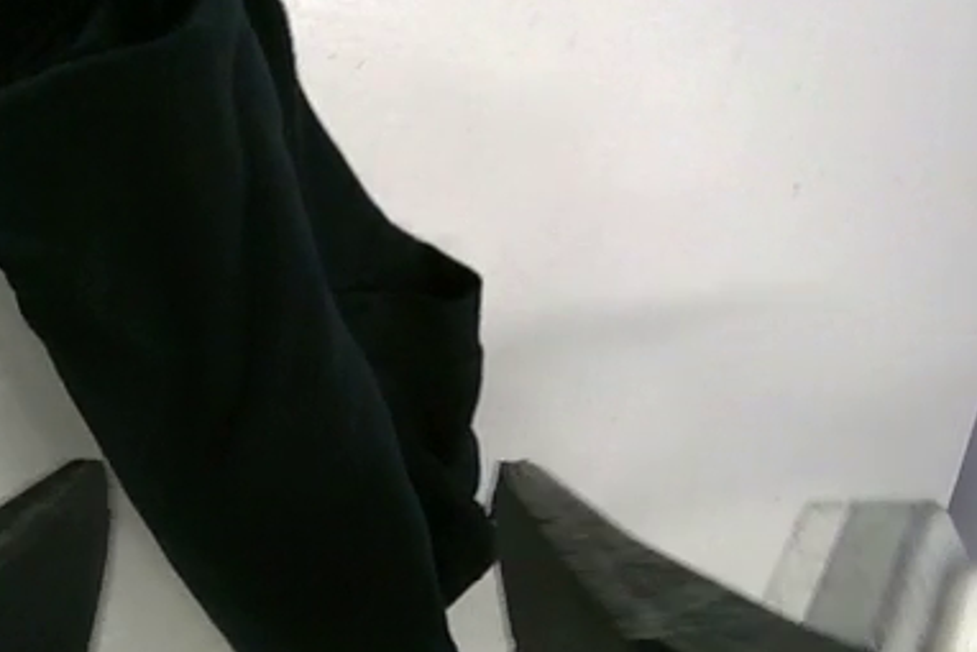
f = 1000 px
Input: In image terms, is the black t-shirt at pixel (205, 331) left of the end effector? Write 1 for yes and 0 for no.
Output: 1
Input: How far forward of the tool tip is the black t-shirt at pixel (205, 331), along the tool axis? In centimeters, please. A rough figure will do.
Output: About 6 cm
